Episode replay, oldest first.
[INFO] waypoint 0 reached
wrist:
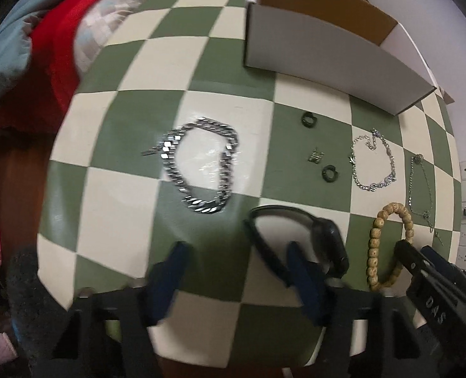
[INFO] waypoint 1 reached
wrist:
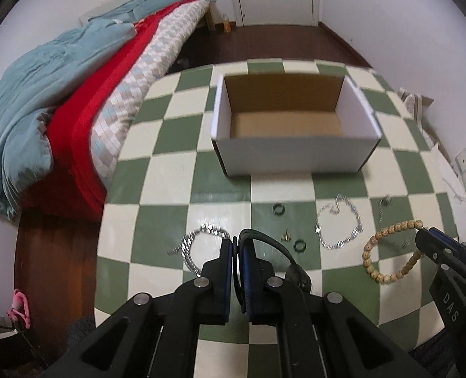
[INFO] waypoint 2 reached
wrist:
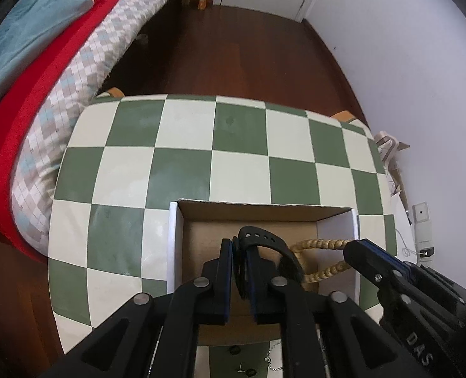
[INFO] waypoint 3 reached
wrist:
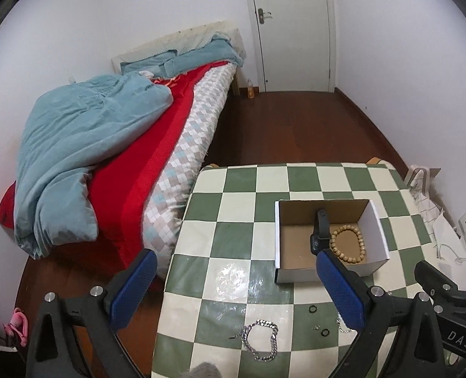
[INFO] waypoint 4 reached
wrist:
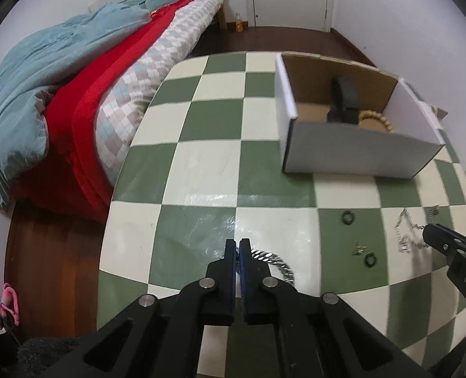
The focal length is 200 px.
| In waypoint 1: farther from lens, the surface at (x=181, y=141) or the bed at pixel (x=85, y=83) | The bed at pixel (x=85, y=83). |
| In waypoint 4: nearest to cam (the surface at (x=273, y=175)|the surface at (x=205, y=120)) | The surface at (x=273, y=175). |
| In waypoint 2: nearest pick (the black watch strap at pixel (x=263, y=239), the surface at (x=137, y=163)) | The black watch strap at pixel (x=263, y=239). |
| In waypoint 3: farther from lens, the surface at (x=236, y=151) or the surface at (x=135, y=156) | The surface at (x=236, y=151). |
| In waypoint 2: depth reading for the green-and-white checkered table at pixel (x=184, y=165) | 230 mm. |
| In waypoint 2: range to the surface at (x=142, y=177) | 216 mm. |
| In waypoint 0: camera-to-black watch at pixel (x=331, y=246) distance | 112 mm. |
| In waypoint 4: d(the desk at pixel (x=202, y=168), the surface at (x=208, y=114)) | 84 mm. |
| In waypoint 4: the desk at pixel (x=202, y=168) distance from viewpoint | 199 mm. |
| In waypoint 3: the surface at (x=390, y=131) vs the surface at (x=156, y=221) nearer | The surface at (x=156, y=221). |
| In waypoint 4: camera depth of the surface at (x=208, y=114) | 238 mm. |
